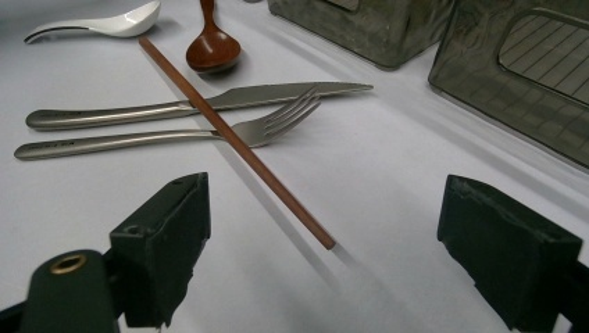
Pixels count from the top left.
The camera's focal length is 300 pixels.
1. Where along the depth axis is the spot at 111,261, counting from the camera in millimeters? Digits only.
61
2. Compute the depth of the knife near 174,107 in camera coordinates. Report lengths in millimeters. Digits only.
198
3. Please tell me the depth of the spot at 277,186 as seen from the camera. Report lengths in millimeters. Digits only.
157
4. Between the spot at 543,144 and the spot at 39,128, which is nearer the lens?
spot at 543,144
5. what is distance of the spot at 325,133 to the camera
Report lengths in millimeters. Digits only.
182
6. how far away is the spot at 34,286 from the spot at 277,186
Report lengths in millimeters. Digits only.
112
